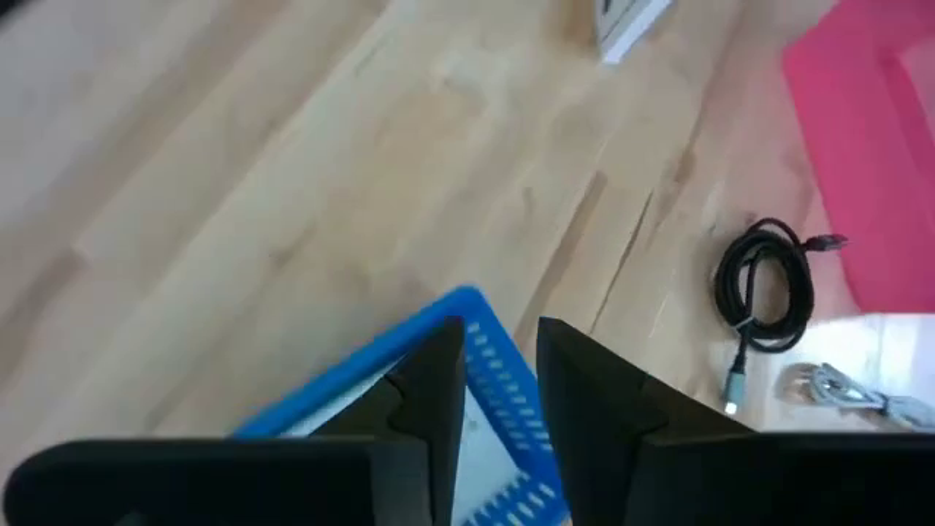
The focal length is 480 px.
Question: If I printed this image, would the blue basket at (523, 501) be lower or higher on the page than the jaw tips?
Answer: lower

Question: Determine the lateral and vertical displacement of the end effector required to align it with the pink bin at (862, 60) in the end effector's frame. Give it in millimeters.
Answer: right by 286; up by 70

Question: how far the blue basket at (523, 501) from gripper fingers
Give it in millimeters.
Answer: 161

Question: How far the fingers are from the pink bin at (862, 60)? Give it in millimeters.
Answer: 410

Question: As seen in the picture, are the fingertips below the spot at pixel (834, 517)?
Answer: no

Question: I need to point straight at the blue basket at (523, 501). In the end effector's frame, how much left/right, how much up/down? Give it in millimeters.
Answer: right by 18; down by 138

